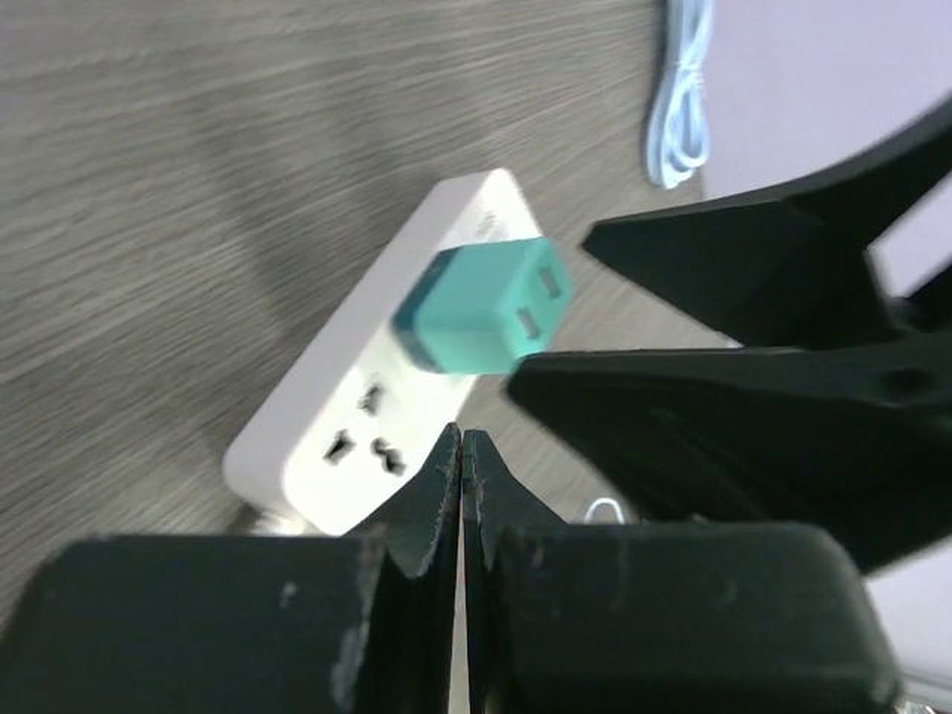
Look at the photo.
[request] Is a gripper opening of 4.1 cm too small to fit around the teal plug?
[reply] Yes
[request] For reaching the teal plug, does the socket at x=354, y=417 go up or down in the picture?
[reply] up
